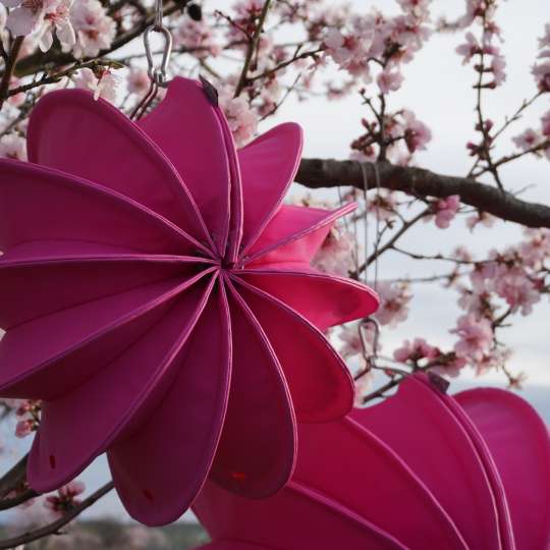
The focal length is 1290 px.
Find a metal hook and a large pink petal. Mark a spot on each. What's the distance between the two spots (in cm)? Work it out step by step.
Metal hook: at (165, 55), depth ≈ 87.1 cm
Large pink petal: at (179, 427), depth ≈ 77.3 cm
Offset across the image ≈ 24.0 cm
Depth offset = 87.1 - 77.3 = 9.8 cm
Total distance = sqrt(offset across the image^2 + depth offset^2) = sqrt(24.0^2 + 9.8^2) = 25.9 cm
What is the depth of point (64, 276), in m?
0.79
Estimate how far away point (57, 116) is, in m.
0.84
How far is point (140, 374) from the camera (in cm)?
76.8
